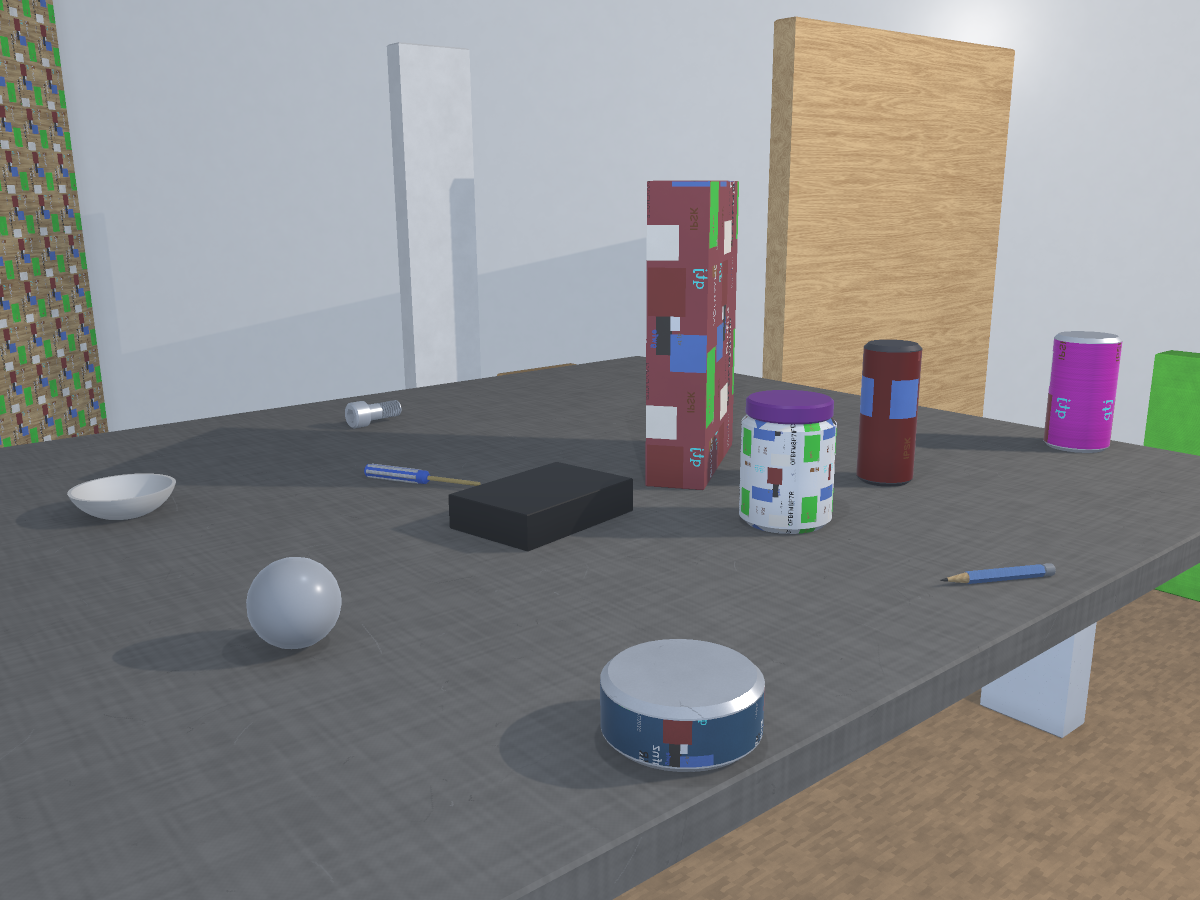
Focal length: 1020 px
As far as I can tell, the bowl @ (122, 491) is 935 millimeters from the camera.
The z-distance from the camera to point (160, 504) is 901 millimeters.
From the viewpoint of this photo, the can @ (682, 705) is 495 millimeters away.
Relative to point (272, 829), the ball @ (293, 603) is further back by 151 millimeters.
The jar @ (787, 461) lies at roughly 823 millimeters from the camera.
